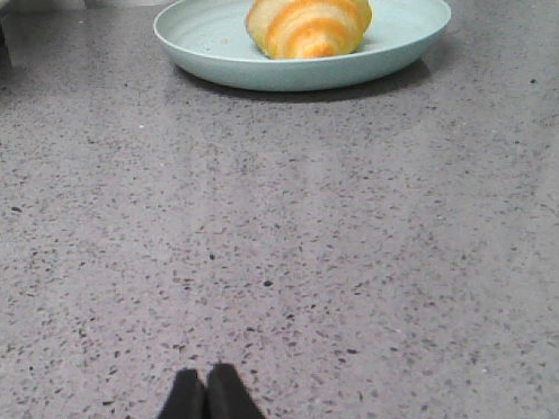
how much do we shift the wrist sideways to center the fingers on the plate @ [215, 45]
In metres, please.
0.010 meters right
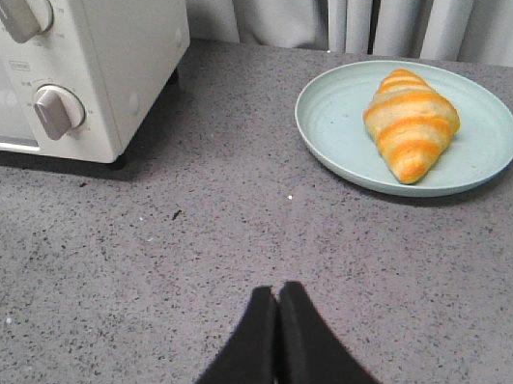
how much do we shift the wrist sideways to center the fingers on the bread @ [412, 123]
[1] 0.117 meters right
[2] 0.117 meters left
1
